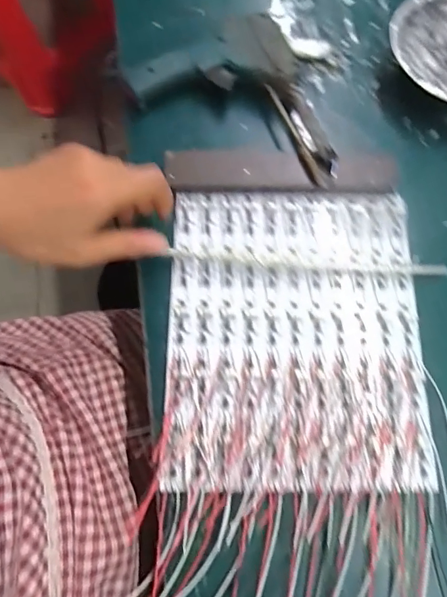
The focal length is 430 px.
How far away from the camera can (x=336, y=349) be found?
1.105 ft

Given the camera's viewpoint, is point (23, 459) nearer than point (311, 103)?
Yes

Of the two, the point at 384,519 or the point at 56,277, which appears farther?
the point at 56,277

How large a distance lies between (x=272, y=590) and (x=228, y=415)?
0.114 metres

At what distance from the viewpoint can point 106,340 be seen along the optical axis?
44.4 centimetres

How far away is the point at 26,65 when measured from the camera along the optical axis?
1234 millimetres

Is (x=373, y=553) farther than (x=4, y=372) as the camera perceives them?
No

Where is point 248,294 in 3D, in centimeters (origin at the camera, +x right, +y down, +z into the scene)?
(2.1, -0.5, 34.7)

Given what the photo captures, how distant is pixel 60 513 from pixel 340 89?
1.421 feet

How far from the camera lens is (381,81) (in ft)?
1.283

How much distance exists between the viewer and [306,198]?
1.192 ft

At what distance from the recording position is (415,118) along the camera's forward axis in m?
0.380

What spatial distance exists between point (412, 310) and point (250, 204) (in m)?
0.159

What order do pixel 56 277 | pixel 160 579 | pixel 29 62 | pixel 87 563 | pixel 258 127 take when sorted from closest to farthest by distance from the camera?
pixel 160 579, pixel 87 563, pixel 258 127, pixel 56 277, pixel 29 62

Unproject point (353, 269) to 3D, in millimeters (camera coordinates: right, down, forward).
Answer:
(108, -24, 347)

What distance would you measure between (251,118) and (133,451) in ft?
1.048

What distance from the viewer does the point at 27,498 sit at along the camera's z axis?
32.5cm

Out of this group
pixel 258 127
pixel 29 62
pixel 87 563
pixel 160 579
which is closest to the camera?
pixel 160 579

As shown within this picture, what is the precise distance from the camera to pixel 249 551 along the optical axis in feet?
1.015

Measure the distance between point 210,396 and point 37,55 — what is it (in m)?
1.280

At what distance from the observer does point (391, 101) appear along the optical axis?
15.10 inches

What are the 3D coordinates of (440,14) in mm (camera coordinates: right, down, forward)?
(210, -276, 379)

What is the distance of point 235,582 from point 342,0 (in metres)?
0.516
